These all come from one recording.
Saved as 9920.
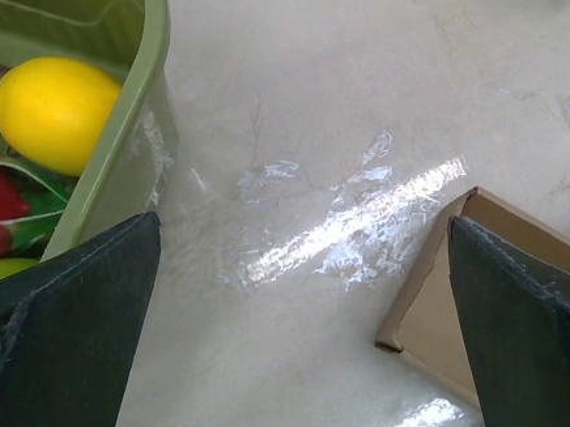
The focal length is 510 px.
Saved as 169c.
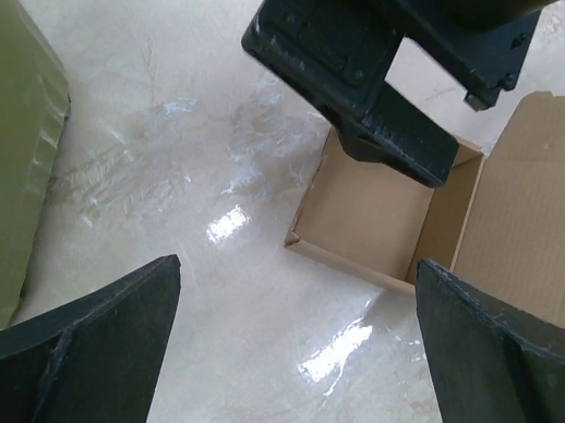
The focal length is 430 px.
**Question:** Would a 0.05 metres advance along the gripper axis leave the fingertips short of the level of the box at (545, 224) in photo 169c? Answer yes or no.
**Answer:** Yes

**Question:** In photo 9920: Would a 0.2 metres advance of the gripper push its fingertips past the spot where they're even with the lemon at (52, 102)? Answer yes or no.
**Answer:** Yes

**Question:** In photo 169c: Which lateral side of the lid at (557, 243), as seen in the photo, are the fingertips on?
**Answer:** left

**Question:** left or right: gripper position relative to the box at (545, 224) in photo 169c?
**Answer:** left

